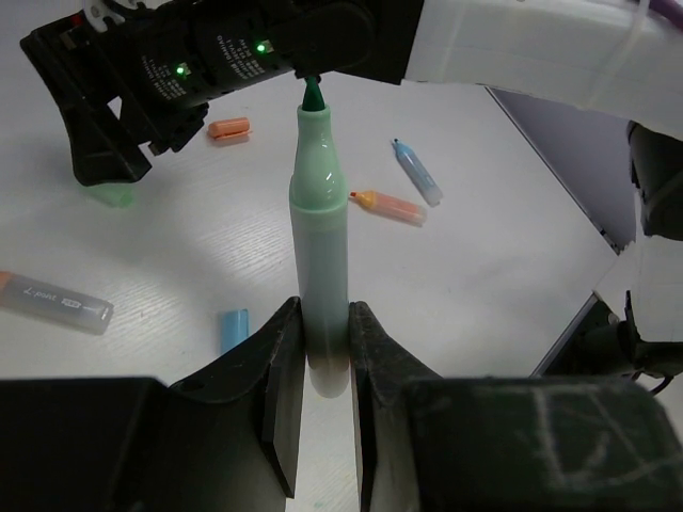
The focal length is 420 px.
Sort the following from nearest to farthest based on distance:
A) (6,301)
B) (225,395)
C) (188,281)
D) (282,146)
(225,395)
(6,301)
(188,281)
(282,146)

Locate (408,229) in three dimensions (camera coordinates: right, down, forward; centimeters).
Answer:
(7.8, -4.0, 51.5)

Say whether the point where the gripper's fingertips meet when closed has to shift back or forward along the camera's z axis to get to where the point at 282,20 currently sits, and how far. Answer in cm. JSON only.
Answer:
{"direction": "forward", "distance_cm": 7.2}

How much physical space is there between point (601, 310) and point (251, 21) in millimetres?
610

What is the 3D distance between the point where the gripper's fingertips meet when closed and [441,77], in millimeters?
162

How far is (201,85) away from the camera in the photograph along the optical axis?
0.877 ft

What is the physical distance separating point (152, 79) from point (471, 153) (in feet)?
1.61

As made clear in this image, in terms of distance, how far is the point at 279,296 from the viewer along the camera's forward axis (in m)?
0.41

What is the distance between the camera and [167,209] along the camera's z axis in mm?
391

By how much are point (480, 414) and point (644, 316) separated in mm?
472

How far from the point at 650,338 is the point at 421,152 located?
352 mm

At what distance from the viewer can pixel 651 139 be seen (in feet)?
0.91

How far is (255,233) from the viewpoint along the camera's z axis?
42.2 centimetres

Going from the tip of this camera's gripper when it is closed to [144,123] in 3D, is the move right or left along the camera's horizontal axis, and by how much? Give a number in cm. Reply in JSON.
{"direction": "left", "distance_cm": 12.9}

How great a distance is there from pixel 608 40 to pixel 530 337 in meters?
0.40

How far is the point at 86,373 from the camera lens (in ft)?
1.02

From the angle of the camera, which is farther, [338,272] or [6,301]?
[6,301]

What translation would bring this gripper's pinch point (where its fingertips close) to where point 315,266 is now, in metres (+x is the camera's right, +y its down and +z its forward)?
(-0.002, -0.015, -0.041)

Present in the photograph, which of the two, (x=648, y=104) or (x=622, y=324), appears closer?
(x=648, y=104)

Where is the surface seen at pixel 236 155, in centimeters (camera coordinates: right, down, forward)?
(-11.7, -11.6, 45.0)

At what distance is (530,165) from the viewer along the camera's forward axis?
0.70 metres

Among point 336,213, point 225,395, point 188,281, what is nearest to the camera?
point 225,395

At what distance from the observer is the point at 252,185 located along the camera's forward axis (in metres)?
0.44

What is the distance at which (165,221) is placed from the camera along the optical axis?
1.268ft

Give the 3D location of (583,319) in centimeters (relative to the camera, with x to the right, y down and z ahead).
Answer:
(33.7, 8.1, 58.5)

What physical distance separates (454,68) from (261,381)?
21.7cm

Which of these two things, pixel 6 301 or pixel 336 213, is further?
pixel 6 301
